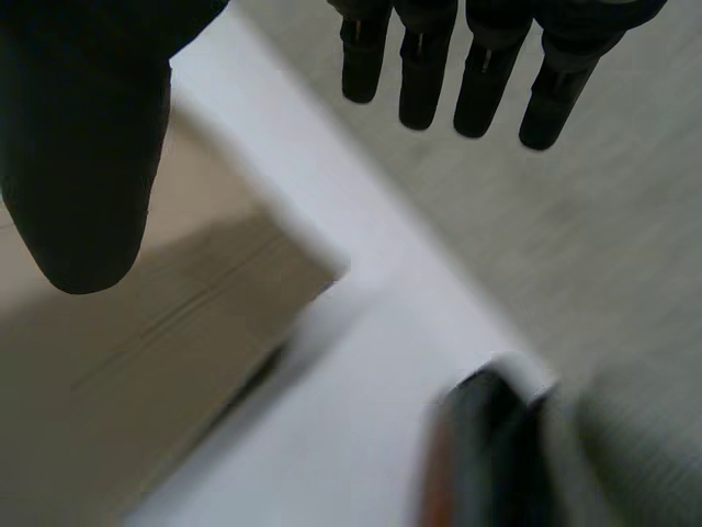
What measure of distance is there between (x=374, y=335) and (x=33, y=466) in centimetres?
24.6

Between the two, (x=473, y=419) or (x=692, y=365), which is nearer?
(x=473, y=419)

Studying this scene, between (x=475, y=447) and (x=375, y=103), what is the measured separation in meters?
0.486

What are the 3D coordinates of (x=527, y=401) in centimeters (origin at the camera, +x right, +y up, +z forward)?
(12.2, -9.6, 29.1)

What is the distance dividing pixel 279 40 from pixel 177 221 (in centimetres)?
47.7

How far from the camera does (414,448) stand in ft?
1.002

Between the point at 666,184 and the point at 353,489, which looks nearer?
the point at 353,489

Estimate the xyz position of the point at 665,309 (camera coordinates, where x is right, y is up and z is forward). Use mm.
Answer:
(400, -62, 538)

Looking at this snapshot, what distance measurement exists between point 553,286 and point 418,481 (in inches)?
15.56

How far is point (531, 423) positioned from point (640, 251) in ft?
1.237

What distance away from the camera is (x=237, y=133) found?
1.349ft

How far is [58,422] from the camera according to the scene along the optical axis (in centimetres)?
17.0

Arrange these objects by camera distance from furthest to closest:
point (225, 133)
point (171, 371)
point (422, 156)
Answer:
point (422, 156)
point (225, 133)
point (171, 371)

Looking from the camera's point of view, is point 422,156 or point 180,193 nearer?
point 180,193

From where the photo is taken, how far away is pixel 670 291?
531 millimetres

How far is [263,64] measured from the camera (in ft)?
1.915

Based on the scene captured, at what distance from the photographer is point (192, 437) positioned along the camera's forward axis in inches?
7.97

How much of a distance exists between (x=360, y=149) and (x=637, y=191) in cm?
36.3

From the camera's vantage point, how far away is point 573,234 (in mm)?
559

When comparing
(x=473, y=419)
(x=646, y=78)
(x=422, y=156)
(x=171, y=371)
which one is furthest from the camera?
(x=422, y=156)

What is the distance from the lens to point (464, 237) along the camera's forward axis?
617 millimetres

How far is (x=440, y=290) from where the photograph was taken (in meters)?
0.522

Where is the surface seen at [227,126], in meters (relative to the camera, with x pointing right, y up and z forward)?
(-0.112, 0.125, 0.405)
